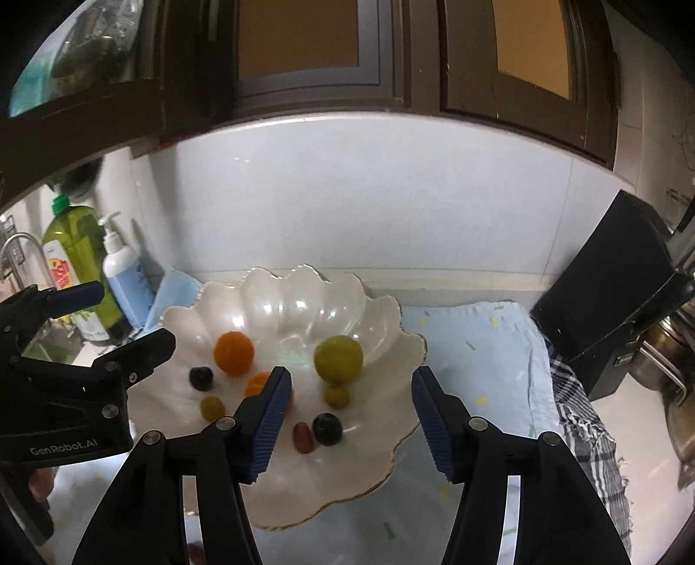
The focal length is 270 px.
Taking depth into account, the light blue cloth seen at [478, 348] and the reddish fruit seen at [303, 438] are 8.4 inches apart.
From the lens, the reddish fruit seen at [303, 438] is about 7.9 inches away.
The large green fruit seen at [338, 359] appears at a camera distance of 9.4 inches.
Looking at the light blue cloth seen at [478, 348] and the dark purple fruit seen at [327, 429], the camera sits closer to the dark purple fruit.
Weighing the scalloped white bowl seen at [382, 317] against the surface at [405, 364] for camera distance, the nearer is the surface at [405, 364].
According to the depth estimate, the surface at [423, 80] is 9.6 inches from the camera.
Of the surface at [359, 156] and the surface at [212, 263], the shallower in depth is the surface at [359, 156].
